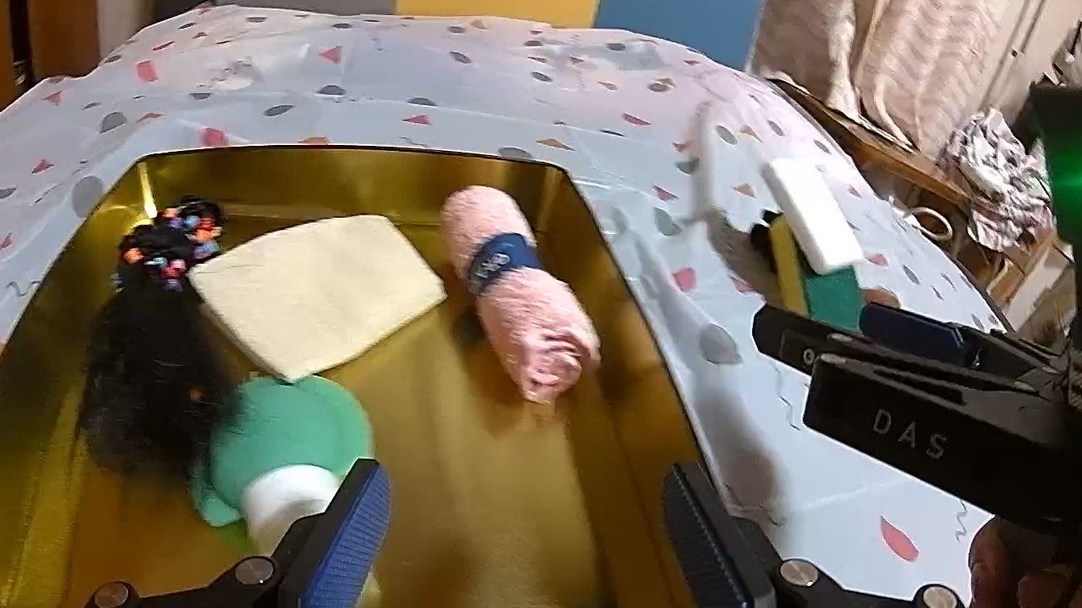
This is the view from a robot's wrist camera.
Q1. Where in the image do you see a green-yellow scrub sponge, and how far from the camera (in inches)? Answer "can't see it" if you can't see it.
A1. (x=826, y=292), 13.6 in

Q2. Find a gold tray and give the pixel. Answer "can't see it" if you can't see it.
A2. (x=503, y=523)

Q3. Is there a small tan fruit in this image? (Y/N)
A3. N

